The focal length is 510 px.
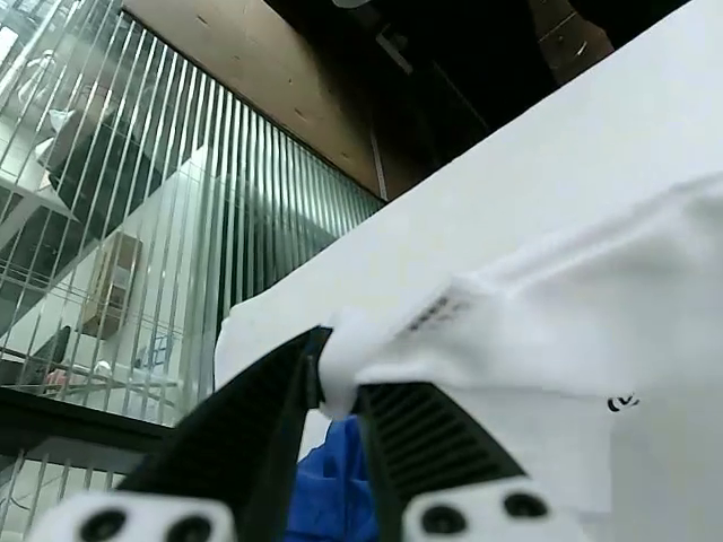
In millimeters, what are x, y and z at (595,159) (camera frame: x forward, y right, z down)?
(459, 210, -99)

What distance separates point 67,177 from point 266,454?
3.684ft

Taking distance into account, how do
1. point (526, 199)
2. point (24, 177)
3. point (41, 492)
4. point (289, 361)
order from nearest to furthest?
point (289, 361), point (526, 199), point (41, 492), point (24, 177)

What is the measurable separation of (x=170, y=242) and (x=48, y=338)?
1.055 ft

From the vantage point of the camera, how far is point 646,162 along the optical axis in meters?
0.425

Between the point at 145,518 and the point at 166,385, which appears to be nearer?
the point at 145,518

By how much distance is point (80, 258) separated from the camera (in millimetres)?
978

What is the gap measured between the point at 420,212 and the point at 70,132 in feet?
2.843

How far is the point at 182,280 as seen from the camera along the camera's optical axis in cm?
111.6

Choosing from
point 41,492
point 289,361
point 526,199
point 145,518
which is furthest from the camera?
point 41,492

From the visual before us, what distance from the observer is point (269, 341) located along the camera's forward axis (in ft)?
2.180

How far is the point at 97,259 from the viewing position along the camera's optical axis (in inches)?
39.14

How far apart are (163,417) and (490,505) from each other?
1013mm

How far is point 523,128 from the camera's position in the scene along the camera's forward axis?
534 millimetres

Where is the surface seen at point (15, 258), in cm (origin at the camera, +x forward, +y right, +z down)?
(89.8, -60.8, -2.2)

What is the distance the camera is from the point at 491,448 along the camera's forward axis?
0.291ft

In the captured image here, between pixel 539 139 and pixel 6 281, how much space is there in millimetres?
877

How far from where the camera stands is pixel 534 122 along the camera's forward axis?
1.728 feet

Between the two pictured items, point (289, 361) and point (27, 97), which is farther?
point (27, 97)

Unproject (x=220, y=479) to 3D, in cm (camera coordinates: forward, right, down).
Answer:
(8.3, -2.3, 3.4)

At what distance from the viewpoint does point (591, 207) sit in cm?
44.0

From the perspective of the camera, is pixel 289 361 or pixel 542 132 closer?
pixel 289 361

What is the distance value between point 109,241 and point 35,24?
1.734 feet
